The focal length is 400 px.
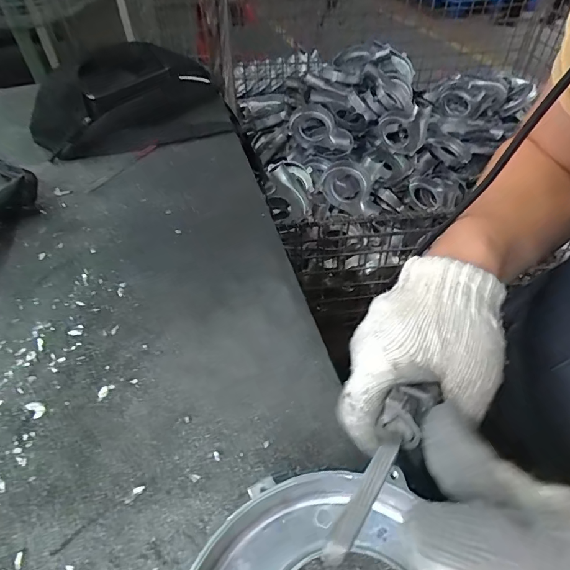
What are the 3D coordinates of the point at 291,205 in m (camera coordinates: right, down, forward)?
(0.018, -0.215, 1.093)

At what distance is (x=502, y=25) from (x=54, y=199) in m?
1.730

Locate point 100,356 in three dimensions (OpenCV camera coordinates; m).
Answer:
(-0.137, 0.053, 0.299)

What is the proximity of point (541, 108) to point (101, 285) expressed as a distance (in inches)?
13.60

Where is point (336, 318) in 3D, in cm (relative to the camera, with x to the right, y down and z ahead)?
(13.7, 8.9, 107.8)

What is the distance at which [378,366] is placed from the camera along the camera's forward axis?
0.231 meters

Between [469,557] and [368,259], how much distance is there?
86.1 centimetres

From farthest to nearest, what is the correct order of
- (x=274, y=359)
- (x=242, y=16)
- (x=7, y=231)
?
1. (x=242, y=16)
2. (x=7, y=231)
3. (x=274, y=359)

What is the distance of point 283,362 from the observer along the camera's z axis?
0.292 metres

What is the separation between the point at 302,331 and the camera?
1.013ft

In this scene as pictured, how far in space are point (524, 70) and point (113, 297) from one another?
69.36 inches

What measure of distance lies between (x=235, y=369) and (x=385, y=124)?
118.2 centimetres

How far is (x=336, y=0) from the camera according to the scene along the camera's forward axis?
5.412 feet

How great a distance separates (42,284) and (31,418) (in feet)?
0.432

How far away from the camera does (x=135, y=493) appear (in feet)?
0.756

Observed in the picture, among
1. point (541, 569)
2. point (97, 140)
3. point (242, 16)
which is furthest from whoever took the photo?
point (242, 16)

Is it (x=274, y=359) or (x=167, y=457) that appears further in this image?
(x=274, y=359)

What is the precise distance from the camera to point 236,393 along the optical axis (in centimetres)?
27.6

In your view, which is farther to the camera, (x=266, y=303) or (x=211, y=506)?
(x=266, y=303)

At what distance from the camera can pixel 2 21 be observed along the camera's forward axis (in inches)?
39.22

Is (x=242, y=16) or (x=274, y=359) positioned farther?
(x=242, y=16)

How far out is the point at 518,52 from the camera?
1.499m

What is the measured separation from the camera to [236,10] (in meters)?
1.701
